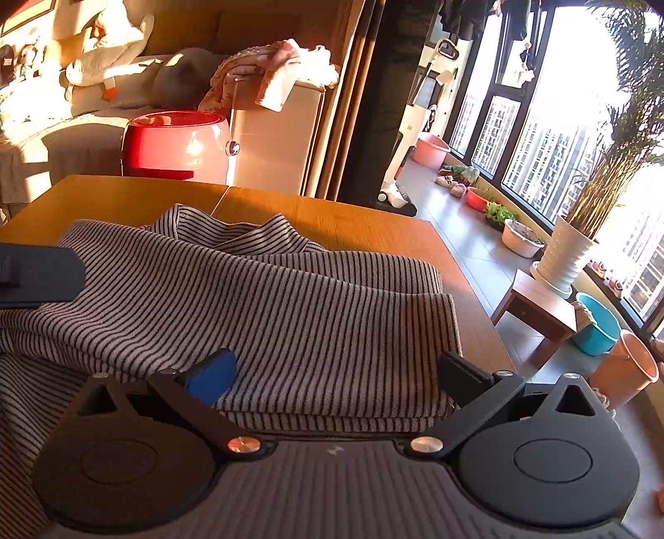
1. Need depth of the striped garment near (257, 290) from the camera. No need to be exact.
Roughly 15 cm.
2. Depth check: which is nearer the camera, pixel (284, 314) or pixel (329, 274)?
Pixel (284, 314).
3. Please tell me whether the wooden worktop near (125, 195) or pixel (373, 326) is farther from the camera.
The wooden worktop near (125, 195).
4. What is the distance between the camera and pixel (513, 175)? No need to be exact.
Roughly 241 cm.
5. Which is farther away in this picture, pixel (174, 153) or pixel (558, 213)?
Pixel (558, 213).
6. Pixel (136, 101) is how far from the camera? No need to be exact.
Roughly 104 cm.
